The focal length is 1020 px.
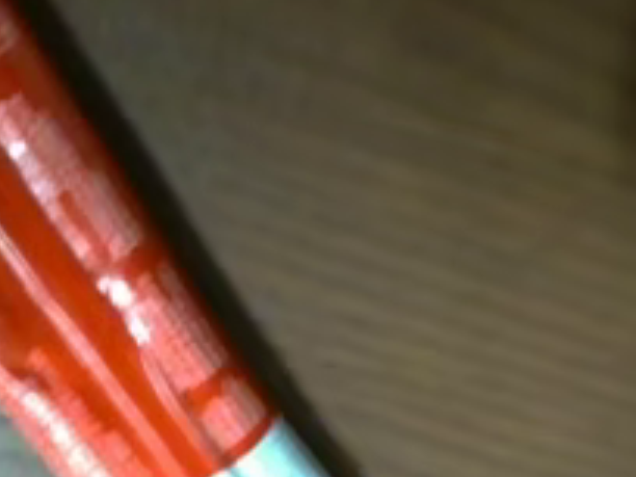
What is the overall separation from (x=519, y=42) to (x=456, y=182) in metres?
0.019

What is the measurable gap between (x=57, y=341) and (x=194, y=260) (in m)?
0.021

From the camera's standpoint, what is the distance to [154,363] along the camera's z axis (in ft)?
0.422

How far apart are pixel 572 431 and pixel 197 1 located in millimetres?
88

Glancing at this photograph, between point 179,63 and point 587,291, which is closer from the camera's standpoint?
point 179,63

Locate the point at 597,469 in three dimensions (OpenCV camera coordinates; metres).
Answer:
(0.042, 0.036, 0.166)

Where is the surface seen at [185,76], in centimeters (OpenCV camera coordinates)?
(-1.6, -1.9, 12.2)

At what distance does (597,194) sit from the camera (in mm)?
145

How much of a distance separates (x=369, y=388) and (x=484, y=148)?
3.7 centimetres

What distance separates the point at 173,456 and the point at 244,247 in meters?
0.030

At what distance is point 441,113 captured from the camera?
0.133 meters

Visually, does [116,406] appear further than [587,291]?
No

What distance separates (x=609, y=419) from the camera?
16.2cm

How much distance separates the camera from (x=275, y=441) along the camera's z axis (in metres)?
0.141

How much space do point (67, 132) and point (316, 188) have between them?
0.111 ft

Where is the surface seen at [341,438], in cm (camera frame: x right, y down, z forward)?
(0.3, 2.9, 15.0)

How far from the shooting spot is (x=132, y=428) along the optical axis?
0.131 meters

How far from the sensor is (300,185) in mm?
132

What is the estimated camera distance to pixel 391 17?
126 mm

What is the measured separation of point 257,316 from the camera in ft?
0.453
